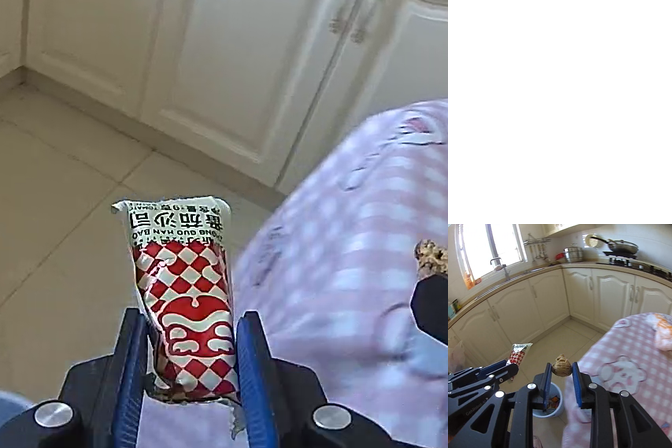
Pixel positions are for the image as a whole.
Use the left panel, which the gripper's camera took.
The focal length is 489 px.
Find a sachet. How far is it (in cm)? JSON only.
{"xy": [183, 302], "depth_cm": 12.9}
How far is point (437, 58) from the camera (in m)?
0.82
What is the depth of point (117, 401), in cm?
8.5
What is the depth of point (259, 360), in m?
0.10
